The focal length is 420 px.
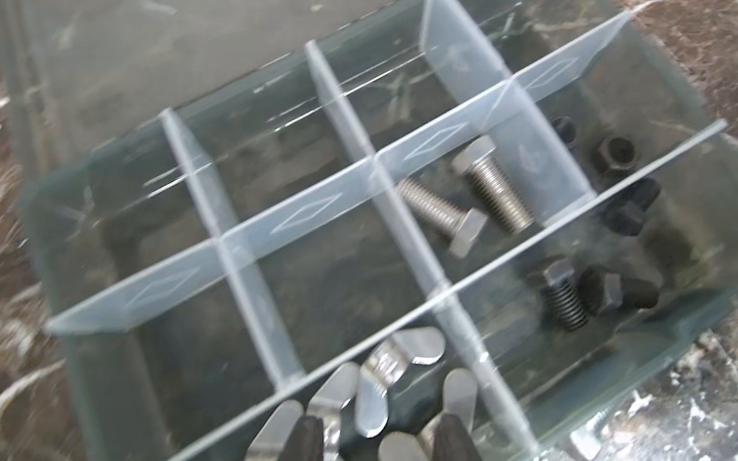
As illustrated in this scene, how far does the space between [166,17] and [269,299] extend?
189 mm

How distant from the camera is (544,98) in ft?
0.808

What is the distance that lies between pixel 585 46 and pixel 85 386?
0.269 m

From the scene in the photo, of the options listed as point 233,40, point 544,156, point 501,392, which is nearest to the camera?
point 501,392

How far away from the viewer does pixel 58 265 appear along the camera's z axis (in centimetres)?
19.6

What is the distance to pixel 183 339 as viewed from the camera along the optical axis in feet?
0.730

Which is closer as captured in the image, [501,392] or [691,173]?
[501,392]

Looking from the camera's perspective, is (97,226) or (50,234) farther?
(97,226)

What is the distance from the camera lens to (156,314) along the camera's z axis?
224 mm

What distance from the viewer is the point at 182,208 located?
23.8 cm

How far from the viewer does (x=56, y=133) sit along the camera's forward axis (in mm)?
252

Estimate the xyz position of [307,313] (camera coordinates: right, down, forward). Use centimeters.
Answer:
(-3.2, 4.0, 22.3)

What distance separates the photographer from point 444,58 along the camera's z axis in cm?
22.7

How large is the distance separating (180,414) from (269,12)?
0.739 ft

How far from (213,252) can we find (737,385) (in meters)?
0.261

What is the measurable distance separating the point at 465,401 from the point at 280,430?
0.086 metres

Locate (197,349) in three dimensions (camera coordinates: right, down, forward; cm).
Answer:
(-8.8, 5.6, 22.1)

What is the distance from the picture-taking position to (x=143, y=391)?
21.2 centimetres

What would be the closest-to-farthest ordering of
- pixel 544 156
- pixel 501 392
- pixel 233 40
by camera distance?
pixel 501 392 → pixel 544 156 → pixel 233 40

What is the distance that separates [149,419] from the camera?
206 millimetres

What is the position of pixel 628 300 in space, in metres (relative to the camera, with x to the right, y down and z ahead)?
(0.128, 0.032, 0.206)

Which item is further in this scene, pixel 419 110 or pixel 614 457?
pixel 419 110

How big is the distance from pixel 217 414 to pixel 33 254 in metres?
0.107
